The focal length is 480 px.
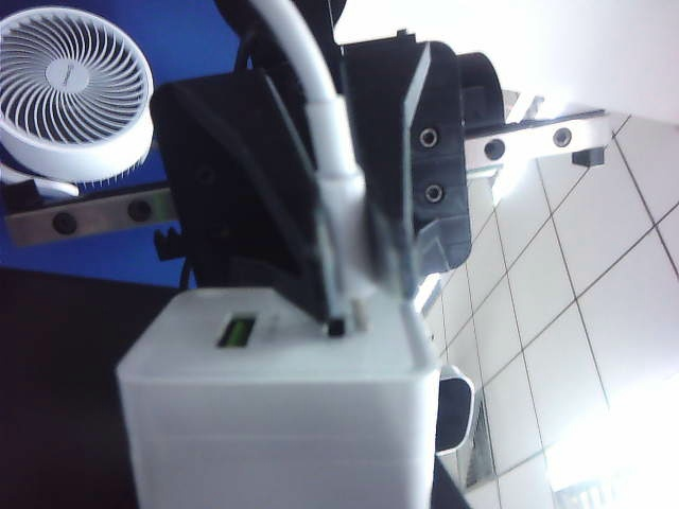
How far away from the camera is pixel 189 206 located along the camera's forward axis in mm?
136

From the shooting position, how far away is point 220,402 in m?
0.078

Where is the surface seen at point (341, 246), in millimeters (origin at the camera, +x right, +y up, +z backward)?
(-1, 1, -89)

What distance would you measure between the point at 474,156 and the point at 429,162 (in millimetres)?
27

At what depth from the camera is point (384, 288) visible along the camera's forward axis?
0.299ft

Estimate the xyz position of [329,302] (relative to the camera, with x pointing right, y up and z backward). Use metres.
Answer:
(-0.003, -0.009, -0.085)

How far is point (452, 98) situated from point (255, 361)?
112 millimetres

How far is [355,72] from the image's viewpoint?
121mm

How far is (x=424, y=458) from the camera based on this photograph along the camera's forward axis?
83 millimetres

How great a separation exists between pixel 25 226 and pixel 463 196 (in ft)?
0.464

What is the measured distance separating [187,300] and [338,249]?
35 millimetres

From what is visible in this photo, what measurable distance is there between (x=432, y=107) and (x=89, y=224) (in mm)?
118

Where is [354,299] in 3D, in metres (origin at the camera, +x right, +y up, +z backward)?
(0.002, -0.008, -0.086)

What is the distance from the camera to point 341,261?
8.8cm

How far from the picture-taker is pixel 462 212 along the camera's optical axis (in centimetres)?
16.0

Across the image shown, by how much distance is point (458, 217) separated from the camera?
16.0 cm

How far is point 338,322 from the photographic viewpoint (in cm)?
8.4
